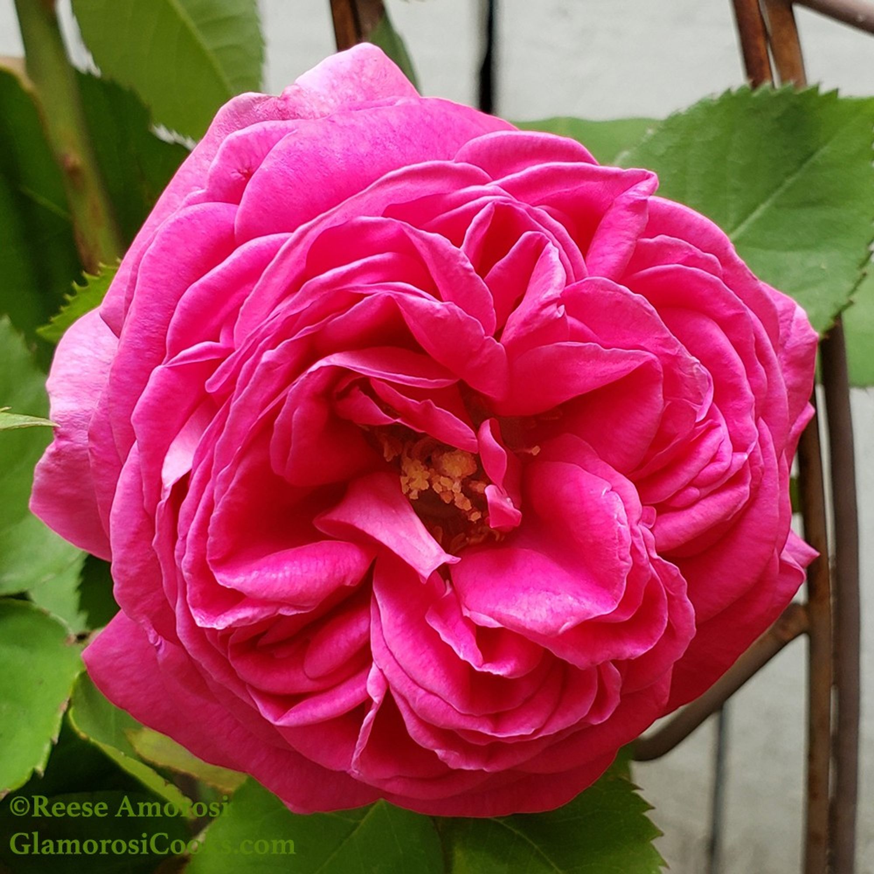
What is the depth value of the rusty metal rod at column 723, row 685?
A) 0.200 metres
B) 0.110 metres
A
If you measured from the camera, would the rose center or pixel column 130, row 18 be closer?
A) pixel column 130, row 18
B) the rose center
B
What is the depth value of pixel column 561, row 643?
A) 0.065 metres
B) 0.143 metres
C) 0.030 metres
B
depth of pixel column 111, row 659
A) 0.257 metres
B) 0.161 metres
B
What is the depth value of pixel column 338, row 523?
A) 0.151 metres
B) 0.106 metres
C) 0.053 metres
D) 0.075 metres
A
